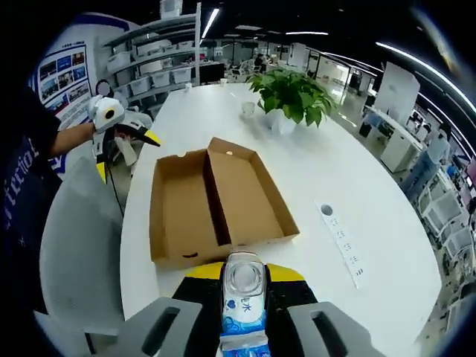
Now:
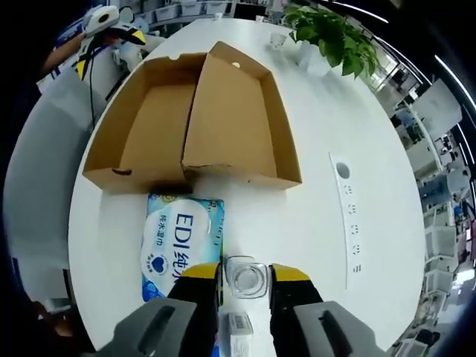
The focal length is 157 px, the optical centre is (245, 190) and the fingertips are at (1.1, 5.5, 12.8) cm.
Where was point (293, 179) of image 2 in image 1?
[294, 232]
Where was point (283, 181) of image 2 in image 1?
[289, 236]
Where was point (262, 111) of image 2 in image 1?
[259, 188]
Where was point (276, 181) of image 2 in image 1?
[284, 238]
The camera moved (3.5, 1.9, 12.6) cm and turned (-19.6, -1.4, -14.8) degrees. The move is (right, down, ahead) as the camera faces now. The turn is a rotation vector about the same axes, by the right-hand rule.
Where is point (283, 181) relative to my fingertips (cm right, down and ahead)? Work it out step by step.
In image 1: (289, 236)
Lens distortion: too large to triangulate
Estimated depth: about 19.8 cm
Right of the camera = (x - centre x) * depth / focal length = (283 - 245) * 19.8 / 157 = 4.8 cm
Down from the camera = (y - centre y) * depth / focal length = (181 - 190) * 19.8 / 157 = -1.1 cm
From the fingertips = (right, down, depth) - fingertips = (4.8, -1.1, 19.8) - (1.1, 5.5, 12.8) = (3.7, -6.6, 7.0) cm
Between the fingers? no
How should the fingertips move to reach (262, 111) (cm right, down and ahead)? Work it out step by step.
In image 1: (259, 188)
Lens distortion: too large to triangulate
Estimated depth: about 28.2 cm
Right of the camera: about 3.3 cm
Down from the camera: about -15.6 cm
From the fingertips = (right, down, depth) - fingertips = (3.3, -15.6, 28.2) - (1.1, 5.5, 12.8) = (2.2, -21.1, 15.4) cm
Between the fingers? no
